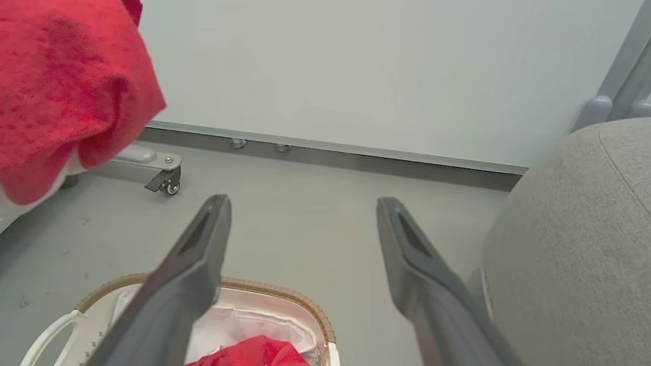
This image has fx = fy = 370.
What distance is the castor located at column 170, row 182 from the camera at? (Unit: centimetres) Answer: 70.9 centimetres
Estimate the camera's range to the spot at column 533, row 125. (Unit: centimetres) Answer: 66.1 centimetres
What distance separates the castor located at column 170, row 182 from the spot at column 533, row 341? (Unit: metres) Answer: 0.633 metres
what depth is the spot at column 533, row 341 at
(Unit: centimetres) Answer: 34.1 centimetres
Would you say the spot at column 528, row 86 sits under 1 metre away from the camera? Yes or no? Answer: yes
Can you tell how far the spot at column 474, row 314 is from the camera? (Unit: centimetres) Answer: 7.3 centimetres
